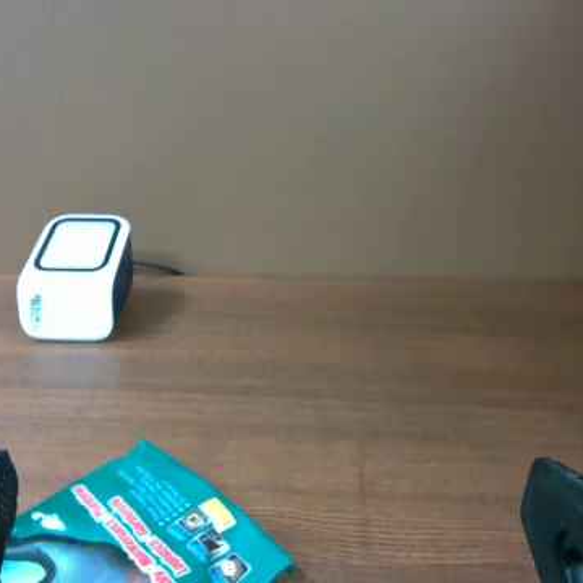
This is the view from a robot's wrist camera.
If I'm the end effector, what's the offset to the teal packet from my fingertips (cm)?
7.1 cm to the left; 16.2 cm down; 13.2 cm forward
